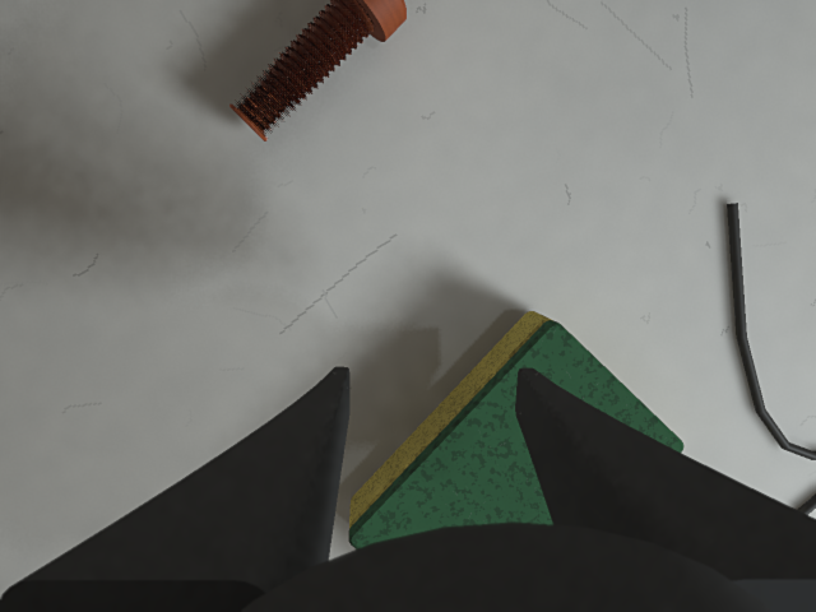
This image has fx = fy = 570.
If the gripper moves 1.9in in the direction it points, is it still short of the sponge near x=486, y=441, or not? Answer yes or no. No
lateral delta fingertips to the point at x=514, y=437
No need to be exact. Right: 1in
Is the sponge near x=486, y=441 leftward or rightward of the gripper? Right
How much approach distance remains between the fingertips and the bolt near x=316, y=56? No need to be exact. 2in
Tell me how far the end effector's fingertips are from the point at x=203, y=9. No need to be exact. 6in
